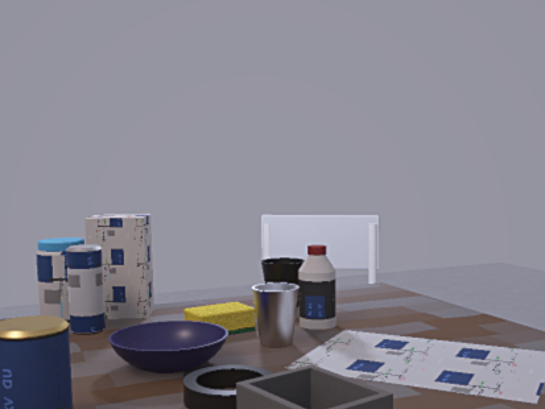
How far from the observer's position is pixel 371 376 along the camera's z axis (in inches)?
32.47

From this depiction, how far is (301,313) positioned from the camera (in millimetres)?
1072

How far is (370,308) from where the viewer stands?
120.3cm

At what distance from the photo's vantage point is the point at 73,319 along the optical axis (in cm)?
103.9

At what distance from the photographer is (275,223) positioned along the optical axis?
8.173ft

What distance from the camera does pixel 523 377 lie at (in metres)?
0.81

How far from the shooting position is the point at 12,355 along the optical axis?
62.1 cm
